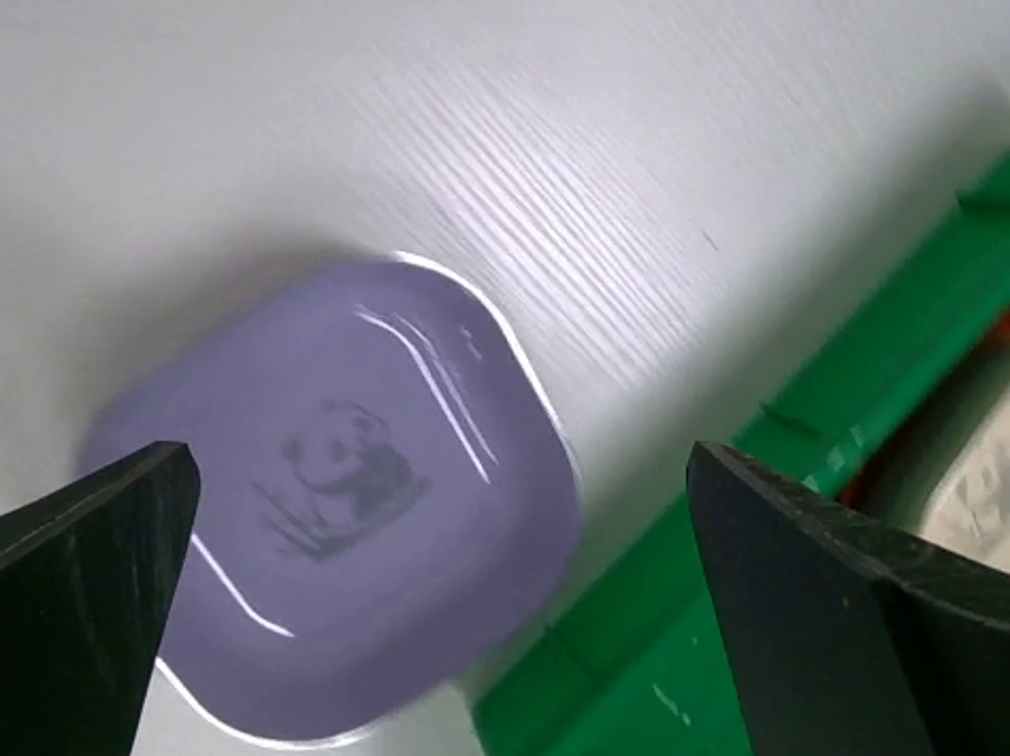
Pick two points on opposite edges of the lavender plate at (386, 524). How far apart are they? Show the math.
Real size ~ 14.0 cm
Edge pixels: (228, 323), (444, 681)
Size in pixels = sqrt((444 - 228)**2 + (681 - 323)**2) = 418 px
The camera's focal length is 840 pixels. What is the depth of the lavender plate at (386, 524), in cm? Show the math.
Depth = focal length * real size / size in pixels = 840 * 14.0 / 418 = 28.1 cm
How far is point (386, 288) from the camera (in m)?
0.26
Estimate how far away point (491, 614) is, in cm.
29.5
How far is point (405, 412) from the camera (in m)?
0.29
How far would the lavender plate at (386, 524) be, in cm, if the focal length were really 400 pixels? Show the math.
Depth = focal length * real size / size in pixels = 400 * 14.0 / 418 = 13.4 cm
